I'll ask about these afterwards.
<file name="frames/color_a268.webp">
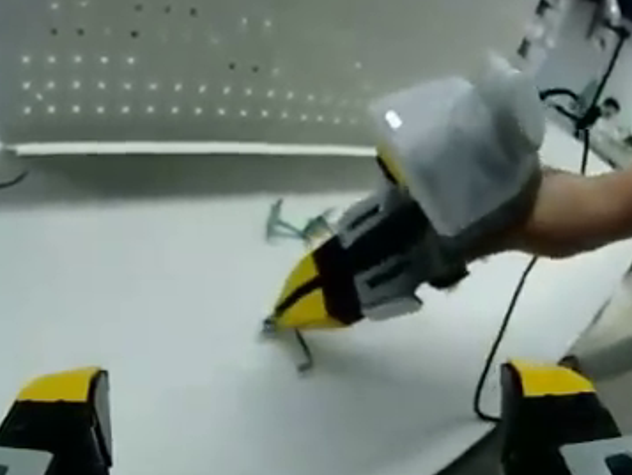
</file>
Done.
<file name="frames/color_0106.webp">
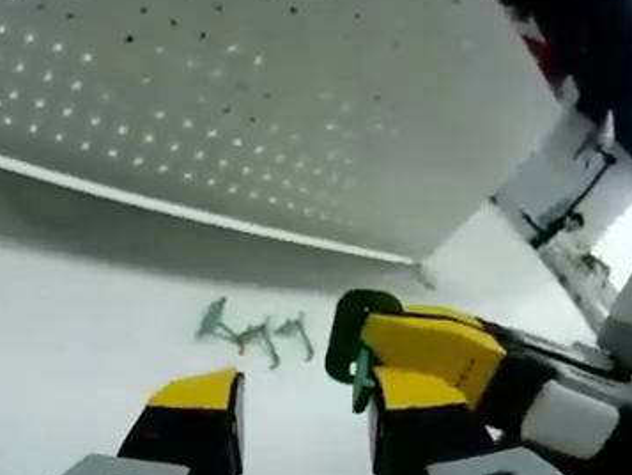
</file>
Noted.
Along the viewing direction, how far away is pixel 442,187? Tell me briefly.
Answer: Around 51.5 cm.
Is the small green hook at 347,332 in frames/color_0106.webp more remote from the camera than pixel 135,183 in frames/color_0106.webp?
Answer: Nope.
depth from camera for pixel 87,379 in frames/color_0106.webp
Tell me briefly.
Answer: Maybe 20.4 cm.
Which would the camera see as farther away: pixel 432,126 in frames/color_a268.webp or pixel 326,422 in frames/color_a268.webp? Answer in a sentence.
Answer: Pixel 326,422 in frames/color_a268.webp is farther.
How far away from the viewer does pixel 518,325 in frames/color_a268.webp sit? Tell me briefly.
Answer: Roughly 35.1 cm from the viewpoint.
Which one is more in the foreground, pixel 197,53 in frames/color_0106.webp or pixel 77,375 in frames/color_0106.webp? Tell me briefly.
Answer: pixel 77,375 in frames/color_0106.webp
